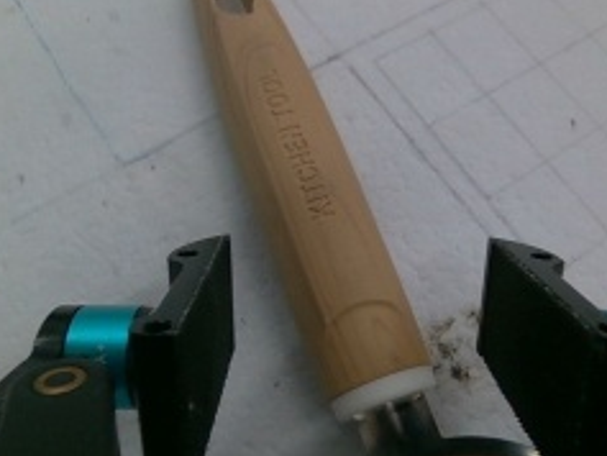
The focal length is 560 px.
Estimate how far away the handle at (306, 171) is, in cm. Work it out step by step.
Physical span: about 2.1 cm
Edge pixels: (251, 194), (346, 155)
Span in pixels = sqrt((346 - 251)^2 + (194 - 155)^2) = 103 px
Distance from the camera = focal length * physical span / span in pixels = 560 * 2.1 / 103 = 11.4 cm
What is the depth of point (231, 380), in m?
0.12
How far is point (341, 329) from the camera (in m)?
0.10
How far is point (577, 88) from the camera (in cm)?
14.8
